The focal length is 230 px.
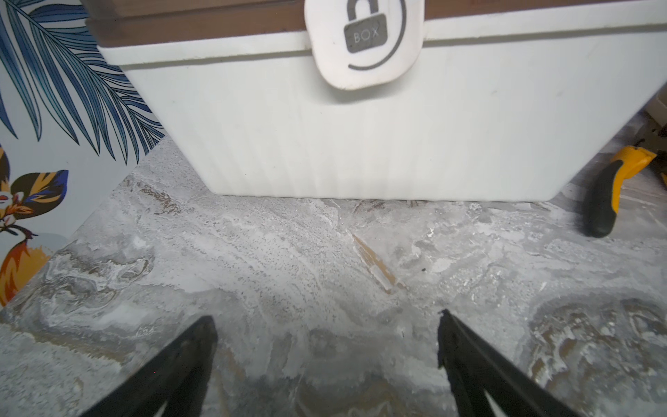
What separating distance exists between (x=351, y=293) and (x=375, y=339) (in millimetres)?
31

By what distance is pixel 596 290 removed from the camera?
0.486 feet

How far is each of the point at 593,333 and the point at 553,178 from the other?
0.088 meters

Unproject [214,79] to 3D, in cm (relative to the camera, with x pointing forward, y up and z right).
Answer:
(13.7, 6.5, -6.7)

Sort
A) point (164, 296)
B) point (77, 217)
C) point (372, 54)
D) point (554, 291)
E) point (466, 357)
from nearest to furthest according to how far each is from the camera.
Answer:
point (466, 357) → point (372, 54) → point (554, 291) → point (164, 296) → point (77, 217)

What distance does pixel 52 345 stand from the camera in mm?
167

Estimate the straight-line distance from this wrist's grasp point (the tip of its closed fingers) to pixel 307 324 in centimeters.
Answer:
7.0

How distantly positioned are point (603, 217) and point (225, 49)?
0.874ft

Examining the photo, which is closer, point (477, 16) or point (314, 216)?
point (477, 16)

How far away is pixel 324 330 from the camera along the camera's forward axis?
154 mm

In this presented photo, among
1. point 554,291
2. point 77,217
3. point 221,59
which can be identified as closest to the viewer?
point 221,59

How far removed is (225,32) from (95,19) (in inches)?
3.11

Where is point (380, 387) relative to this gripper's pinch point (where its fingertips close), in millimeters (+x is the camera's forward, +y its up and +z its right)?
(37, -51, 30)

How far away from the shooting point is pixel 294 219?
214mm

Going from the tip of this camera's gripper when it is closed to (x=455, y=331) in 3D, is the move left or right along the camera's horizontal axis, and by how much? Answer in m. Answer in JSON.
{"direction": "right", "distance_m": 0.048}

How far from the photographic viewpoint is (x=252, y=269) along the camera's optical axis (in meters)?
0.188

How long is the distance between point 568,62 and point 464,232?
0.375 feet

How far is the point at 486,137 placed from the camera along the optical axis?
0.460 ft

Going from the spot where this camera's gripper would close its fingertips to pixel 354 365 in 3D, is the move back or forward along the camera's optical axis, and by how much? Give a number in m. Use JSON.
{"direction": "forward", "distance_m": 0.045}

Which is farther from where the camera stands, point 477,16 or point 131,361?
point 131,361

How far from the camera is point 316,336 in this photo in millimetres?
152

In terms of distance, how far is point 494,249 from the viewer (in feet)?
0.566

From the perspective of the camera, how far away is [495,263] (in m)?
0.167

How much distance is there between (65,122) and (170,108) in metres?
0.183

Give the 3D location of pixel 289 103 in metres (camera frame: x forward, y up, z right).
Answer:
(0.142, 0.054, -0.024)

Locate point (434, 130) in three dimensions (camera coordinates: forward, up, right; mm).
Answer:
(142, 38, 64)

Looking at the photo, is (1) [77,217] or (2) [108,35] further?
(1) [77,217]
